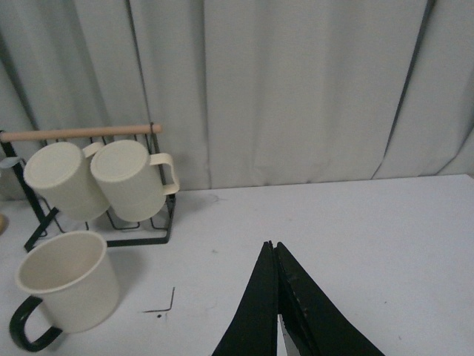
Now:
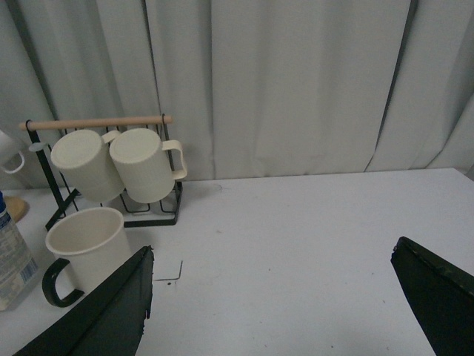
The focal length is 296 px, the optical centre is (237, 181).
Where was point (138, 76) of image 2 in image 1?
[123, 80]
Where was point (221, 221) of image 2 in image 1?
[218, 238]
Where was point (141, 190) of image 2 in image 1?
[127, 208]
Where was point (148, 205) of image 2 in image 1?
[137, 222]
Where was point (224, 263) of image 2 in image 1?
[221, 290]
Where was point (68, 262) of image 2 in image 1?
[41, 300]
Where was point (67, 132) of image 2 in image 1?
[46, 143]
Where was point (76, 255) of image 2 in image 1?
[50, 293]
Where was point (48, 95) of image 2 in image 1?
[25, 101]
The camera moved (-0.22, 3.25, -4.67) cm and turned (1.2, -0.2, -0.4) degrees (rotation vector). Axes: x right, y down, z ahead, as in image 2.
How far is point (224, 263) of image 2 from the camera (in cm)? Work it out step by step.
In image 1: (221, 290)
Lens distortion: small
Without the rotation = (221, 290) rotated by (-1.2, 0.2, 0.4) degrees = (221, 297)
Shift in y = 297 - 263 = 34 px
Pixels from centre = 297 - 181 = 116 px
Depth = (focal length · move down - pixels from centre · move ahead) / shift = (296 · 3.25 - 116 · (-4.67)) / 34 = (962 - (-541.72)) / 34 = 1503.72 / 34 = 44.2 cm
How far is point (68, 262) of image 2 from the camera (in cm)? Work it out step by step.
In image 1: (41, 300)
Lens distortion: small
Without the rotation = (41, 300) rotated by (-1.2, 0.2, 0.4) degrees = (40, 306)
Shift in y = 306 - 262 = 44 px
Pixels from centre = 306 - 181 = 125 px
Depth = (focal length · move down - pixels from centre · move ahead) / shift = (296 · 3.25 - 125 · (-4.67)) / 44 = (962 - (-583.75)) / 44 = 1545.75 / 44 = 35.1 cm
